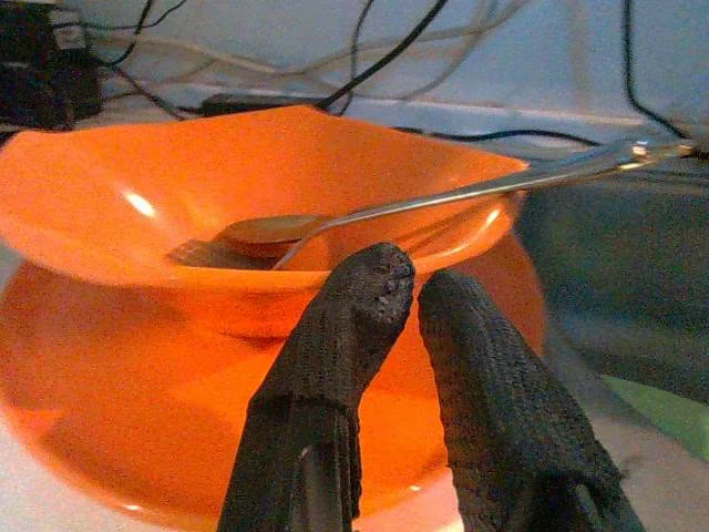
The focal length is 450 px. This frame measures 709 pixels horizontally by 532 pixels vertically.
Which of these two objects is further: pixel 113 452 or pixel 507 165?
pixel 507 165

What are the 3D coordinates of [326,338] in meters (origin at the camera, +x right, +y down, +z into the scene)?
(-0.005, 0.011, 0.072)

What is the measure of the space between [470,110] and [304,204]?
1.037 ft

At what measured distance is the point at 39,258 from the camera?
0.12m

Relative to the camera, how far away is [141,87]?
0.51 metres

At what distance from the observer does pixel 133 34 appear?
505mm

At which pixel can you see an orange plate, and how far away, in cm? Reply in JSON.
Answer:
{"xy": [134, 411], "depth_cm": 14.5}

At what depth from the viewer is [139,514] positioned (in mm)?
110

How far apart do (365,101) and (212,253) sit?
34.4 centimetres

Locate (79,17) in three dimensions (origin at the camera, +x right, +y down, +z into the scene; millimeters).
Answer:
(-306, -277, 490)

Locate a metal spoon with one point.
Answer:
(443,200)

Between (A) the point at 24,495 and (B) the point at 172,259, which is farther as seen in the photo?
(B) the point at 172,259

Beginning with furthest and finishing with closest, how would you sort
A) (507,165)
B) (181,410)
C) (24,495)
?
(507,165)
(181,410)
(24,495)

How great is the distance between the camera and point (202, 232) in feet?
0.74

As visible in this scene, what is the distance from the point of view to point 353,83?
1.470 ft

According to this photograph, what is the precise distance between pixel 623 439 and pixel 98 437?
0.17 metres

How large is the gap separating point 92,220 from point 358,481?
162 millimetres

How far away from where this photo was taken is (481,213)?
0.537 ft

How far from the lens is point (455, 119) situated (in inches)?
19.44
